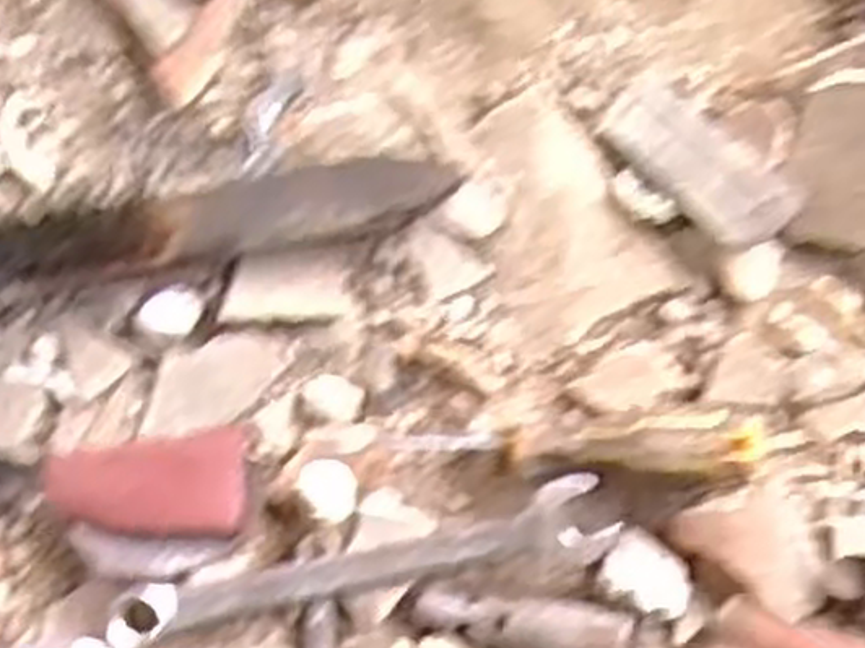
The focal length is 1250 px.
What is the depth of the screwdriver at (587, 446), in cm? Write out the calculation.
Edge pixels: (383, 443), (771, 443)
Actual size parallel to the image plane ≈ 15.7 cm
Size in pixels = 771 − 383 = 388 px
Depth = focal length × actual size / size in pixels = 1250 × 15.7 / 388 = 50.6 cm
